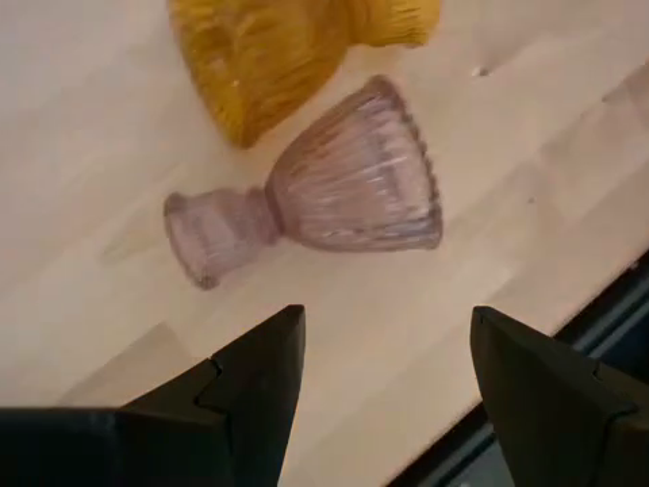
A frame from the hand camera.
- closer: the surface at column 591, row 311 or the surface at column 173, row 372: surface at column 173, row 372
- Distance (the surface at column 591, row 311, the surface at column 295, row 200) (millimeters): 195
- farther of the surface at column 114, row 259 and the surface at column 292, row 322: surface at column 114, row 259
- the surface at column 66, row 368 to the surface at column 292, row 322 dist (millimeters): 140
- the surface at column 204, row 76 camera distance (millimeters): 178
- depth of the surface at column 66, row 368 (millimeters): 185
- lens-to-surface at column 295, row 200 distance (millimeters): 163
